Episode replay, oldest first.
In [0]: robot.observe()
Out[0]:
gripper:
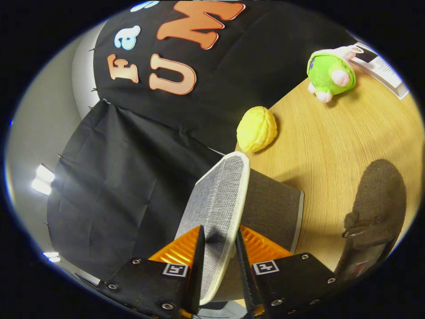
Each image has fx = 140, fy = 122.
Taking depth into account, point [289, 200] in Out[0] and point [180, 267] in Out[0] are 20.2 cm apart.
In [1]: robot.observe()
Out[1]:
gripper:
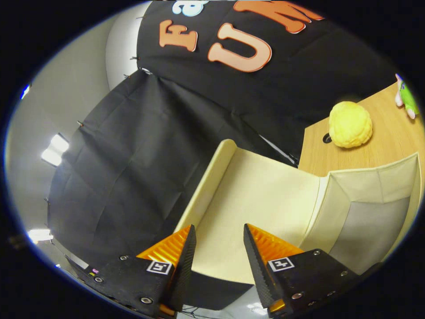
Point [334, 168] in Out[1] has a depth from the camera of 34.7 cm.
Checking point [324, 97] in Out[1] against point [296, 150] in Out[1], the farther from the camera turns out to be point [296, 150] in Out[1].
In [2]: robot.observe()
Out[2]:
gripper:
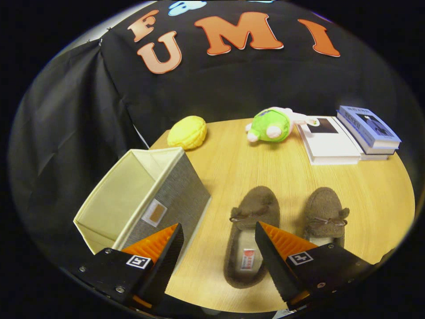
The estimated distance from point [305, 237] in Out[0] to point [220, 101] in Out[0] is 76.5 cm.
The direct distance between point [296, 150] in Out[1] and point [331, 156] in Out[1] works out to 52.8 cm.
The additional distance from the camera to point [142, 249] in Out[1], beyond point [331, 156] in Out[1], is 25.3 cm.
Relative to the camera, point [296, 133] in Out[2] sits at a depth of 43.2 cm.
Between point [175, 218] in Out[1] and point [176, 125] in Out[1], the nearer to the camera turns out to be point [175, 218] in Out[1].
